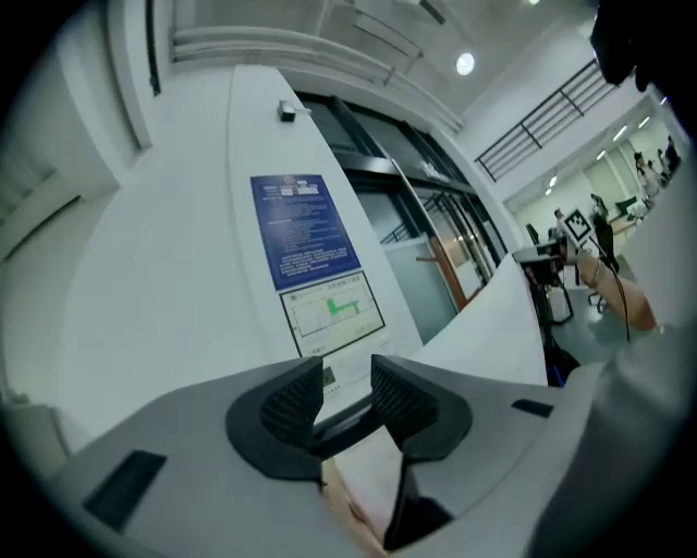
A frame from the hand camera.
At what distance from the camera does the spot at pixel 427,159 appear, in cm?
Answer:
264.2
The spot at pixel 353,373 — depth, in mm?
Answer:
457
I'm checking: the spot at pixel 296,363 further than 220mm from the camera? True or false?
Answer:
false
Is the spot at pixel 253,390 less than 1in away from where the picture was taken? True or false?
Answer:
false
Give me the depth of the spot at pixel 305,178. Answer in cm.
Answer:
62.3
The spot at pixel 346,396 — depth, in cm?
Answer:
42.6
